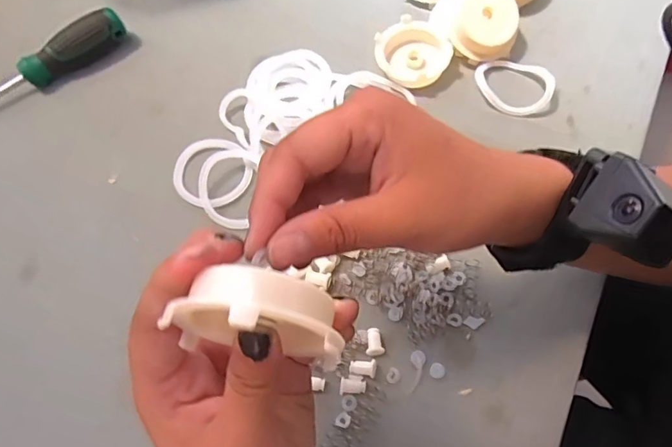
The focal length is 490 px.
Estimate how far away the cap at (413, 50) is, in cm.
38.6
